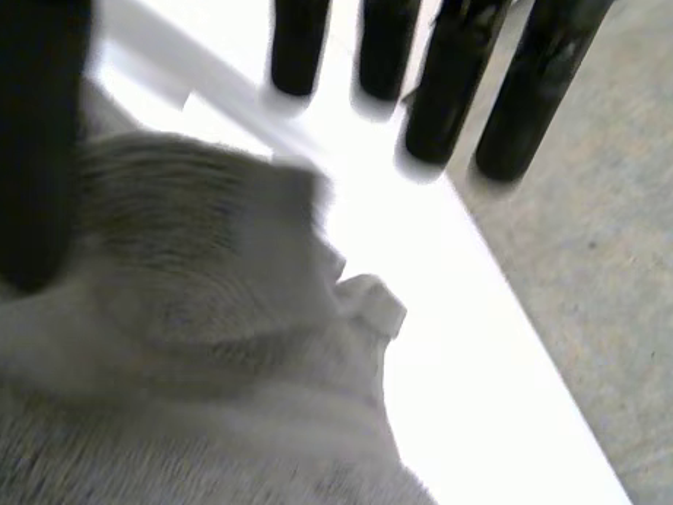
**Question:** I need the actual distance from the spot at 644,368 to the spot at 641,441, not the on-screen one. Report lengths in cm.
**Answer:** Around 7 centimetres, point to point.

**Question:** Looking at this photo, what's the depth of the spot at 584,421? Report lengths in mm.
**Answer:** Approximately 594 millimetres.

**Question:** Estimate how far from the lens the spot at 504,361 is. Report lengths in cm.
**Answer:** Roughly 51 centimetres from the viewpoint.

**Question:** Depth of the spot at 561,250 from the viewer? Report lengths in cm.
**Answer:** 67 centimetres or so.

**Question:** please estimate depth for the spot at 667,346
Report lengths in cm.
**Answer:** Maybe 57 centimetres.

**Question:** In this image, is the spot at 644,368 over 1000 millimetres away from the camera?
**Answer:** No

